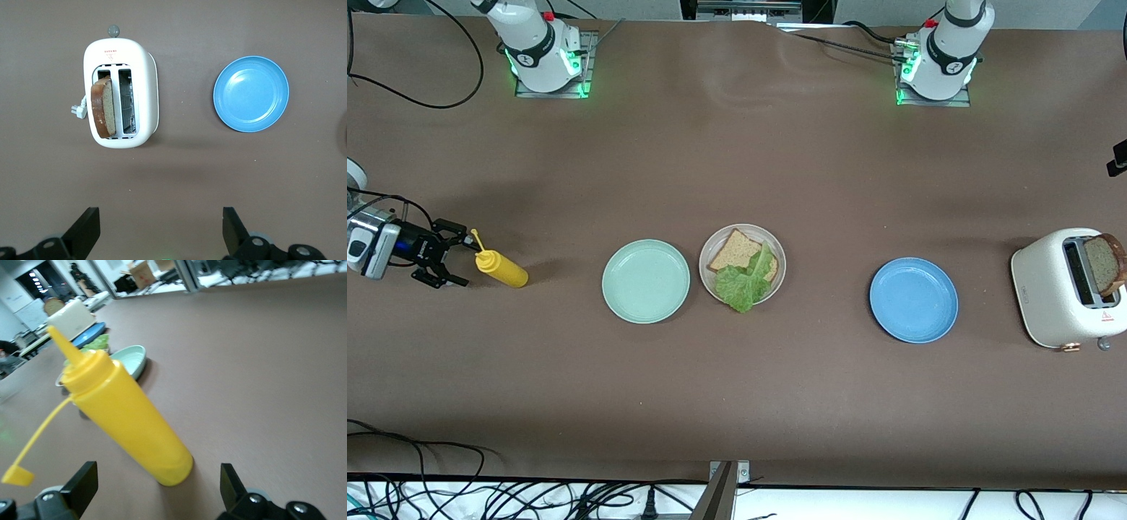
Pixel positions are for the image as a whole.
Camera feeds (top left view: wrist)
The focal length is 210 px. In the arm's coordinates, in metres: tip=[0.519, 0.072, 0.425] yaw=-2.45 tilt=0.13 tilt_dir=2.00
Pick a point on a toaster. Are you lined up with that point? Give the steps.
Toaster: at (146, 87)
Spot straight below the gripper: (176, 121)
Offset right in the image ≈ -0.057 m
Offset up in the image ≈ 0.095 m
Image right, in the arm's axes = (cos(yaw), sin(yaw)) = (cos(-2.45), sin(-2.45)) = (-0.770, -0.638)
Image up, in the arm's axes = (-sin(yaw), cos(yaw)) = (0.638, -0.770)
Move = offset right × image right + offset up × image up = -0.057 × (-0.770, -0.638) + 0.095 × (0.638, -0.770) = (0.105, -0.037) m
New position = tip + move = (0.519, 0.072) + (0.105, -0.037) = (0.624, 0.035) m
Distance to move = √(0.105² + (-0.037)²) = 0.111 m
Lined up (within 0.02 m)? 0.111 ≥ 0.02, so no
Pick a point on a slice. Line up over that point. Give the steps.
Slice: at (102, 106)
Spot straight below the gripper: (176, 121)
Offset right in the image ≈ -0.119 m
Offset up in the image ≈ 0.065 m
Image right, in the arm's axes = (cos(yaw), sin(yaw)) = (cos(-2.45), sin(-2.45)) = (-0.770, -0.638)
Image up, in the arm's axes = (-sin(yaw), cos(yaw)) = (0.638, -0.770)
Move = offset right × image right + offset up × image up = -0.119 × (-0.770, -0.638) + 0.065 × (0.638, -0.770) = (0.133, 0.026) m
New position = tip + move = (0.519, 0.072) + (0.133, 0.026) = (0.652, 0.098) m
Distance to move = √(0.133² + 0.026²) = 0.136 m
Lined up already (within 0.02 m)? 0.136 ≥ 0.02, so no
